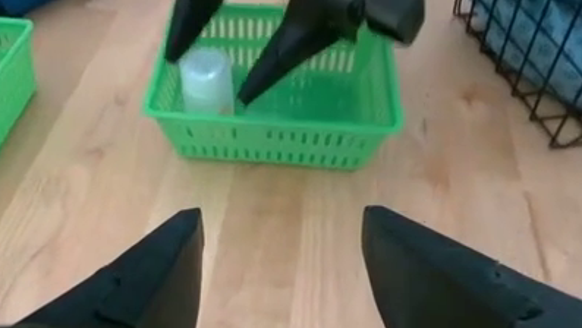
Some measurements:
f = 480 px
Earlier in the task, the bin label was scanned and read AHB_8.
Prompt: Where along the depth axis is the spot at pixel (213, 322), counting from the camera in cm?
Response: 26.1 centimeters.

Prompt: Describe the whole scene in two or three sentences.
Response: A green slotted plastic basket sits on a light wooden surface with a whitish, translucent cylindrical item inside it, and black gripper fingers reach in from the top. Part of another green basket shows at the left, and a black wire basket with bluish contents is at the upper right. Two more black gripper fingers are open at the bottom of the view.

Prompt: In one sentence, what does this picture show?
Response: It shows black gripper fingers reaching into a green plastic basket that holds a whitish cylindrical item on a wooden surface.

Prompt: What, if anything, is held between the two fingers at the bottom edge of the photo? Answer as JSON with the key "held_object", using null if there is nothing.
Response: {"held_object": null}

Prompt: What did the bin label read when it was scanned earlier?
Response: AHB_8

